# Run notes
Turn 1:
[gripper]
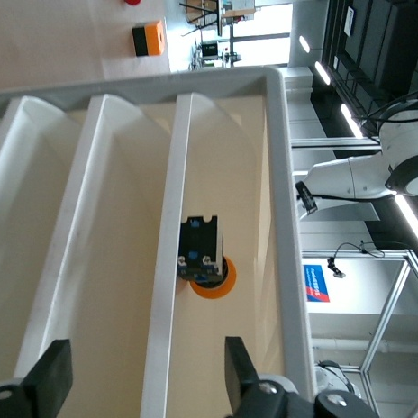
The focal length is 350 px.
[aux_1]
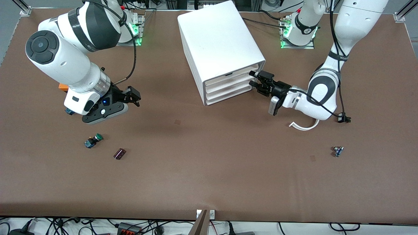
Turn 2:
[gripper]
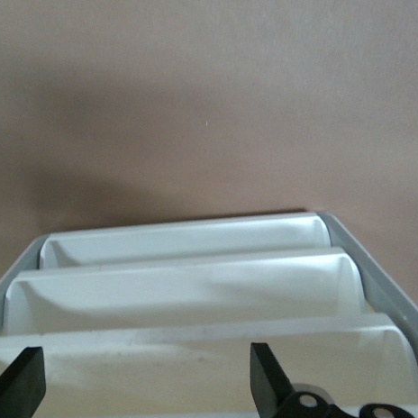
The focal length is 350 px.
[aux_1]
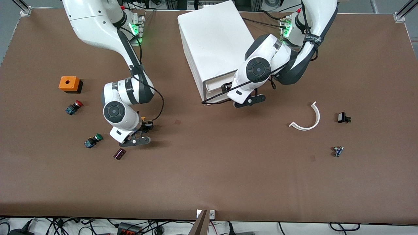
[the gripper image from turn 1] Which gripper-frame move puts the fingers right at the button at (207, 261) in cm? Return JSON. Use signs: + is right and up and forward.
{"right_cm": 3.4, "up_cm": 2.8, "forward_cm": 7.2}
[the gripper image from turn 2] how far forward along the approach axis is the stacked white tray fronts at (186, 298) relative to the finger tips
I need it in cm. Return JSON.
{"value_cm": 9.8}
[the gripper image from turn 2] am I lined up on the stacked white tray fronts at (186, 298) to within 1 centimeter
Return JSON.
{"value": false}
